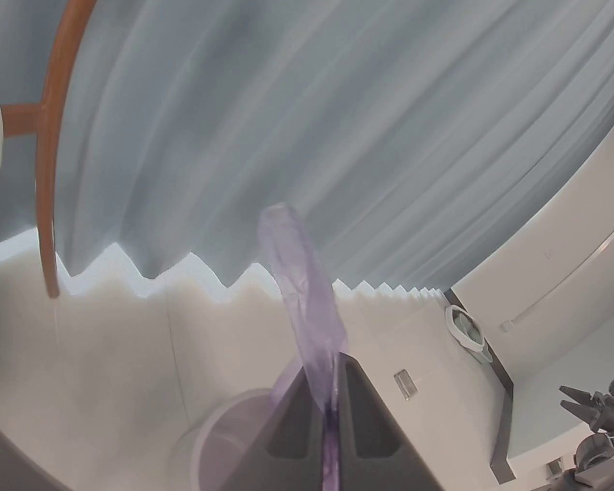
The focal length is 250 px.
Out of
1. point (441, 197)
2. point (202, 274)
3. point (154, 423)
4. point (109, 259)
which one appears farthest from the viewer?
point (441, 197)

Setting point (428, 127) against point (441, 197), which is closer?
point (428, 127)

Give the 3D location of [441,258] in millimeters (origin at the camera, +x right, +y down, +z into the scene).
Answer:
(713, 75, 1218)

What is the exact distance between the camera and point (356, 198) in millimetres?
623

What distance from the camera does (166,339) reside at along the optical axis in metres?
0.51

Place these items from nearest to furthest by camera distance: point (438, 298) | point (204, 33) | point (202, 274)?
point (204, 33), point (202, 274), point (438, 298)

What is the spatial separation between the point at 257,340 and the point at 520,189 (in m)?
1.32

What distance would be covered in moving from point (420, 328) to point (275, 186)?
4.039 ft

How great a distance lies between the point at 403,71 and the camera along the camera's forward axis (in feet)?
1.15

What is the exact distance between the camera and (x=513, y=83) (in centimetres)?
46.3

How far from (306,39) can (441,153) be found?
0.54m

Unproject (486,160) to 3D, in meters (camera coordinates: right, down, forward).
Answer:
(0.605, -0.282, 0.691)

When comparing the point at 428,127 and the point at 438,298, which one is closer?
the point at 428,127

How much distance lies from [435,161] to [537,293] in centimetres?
165.9

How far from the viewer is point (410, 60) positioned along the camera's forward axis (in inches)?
13.35

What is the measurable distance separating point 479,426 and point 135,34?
1.77 m

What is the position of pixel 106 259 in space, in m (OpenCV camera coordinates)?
(-0.469, 0.039, 0.497)

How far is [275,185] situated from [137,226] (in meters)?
0.28

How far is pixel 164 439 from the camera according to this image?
35.3 cm

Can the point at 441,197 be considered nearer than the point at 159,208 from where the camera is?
No

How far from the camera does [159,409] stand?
392 mm

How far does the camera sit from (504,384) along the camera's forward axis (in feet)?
4.85

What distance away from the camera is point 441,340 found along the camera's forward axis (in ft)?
4.47
